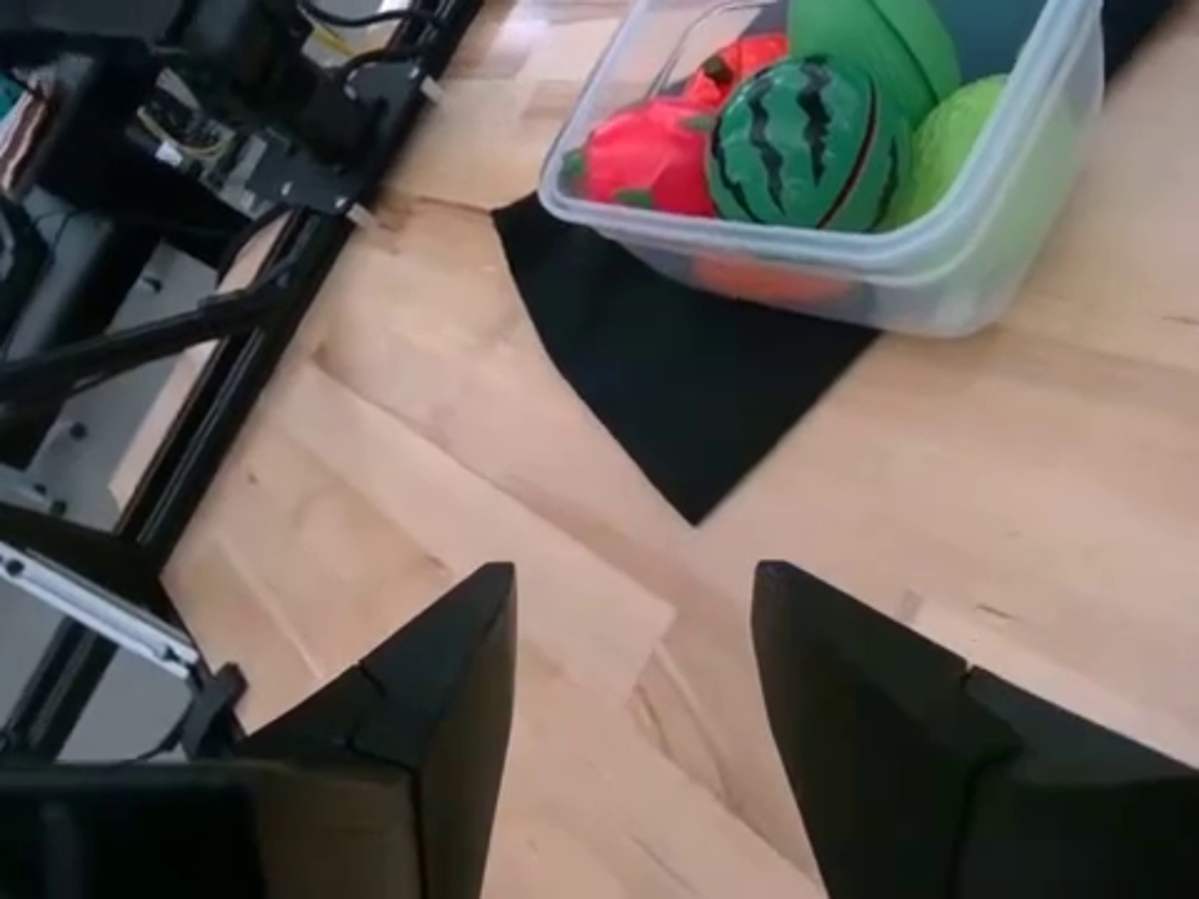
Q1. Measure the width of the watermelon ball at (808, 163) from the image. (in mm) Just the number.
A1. 56

